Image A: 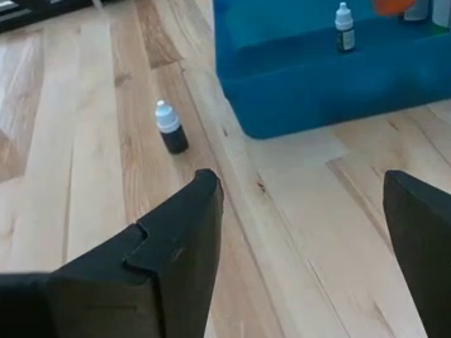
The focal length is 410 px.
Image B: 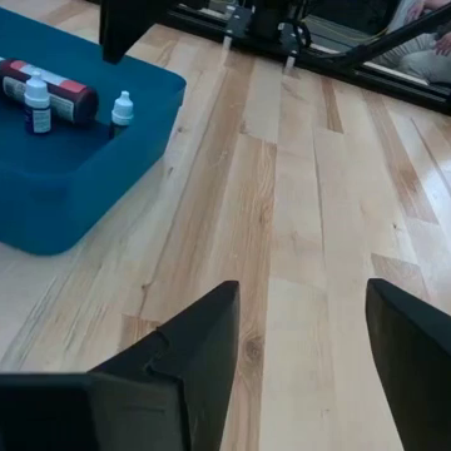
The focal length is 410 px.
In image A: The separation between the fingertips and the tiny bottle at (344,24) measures 33.4 centimetres.
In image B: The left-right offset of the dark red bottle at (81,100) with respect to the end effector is 16.8 centimetres left.
